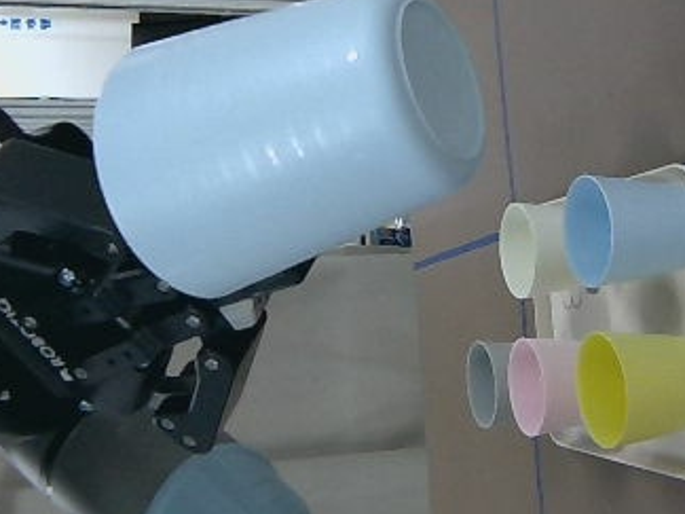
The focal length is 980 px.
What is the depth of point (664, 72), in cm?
72.8
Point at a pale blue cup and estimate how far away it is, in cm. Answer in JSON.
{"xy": [635, 229], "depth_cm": 63.4}
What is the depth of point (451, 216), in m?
1.217
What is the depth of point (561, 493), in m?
0.912
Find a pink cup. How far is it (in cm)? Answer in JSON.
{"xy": [540, 373], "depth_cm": 76.9}
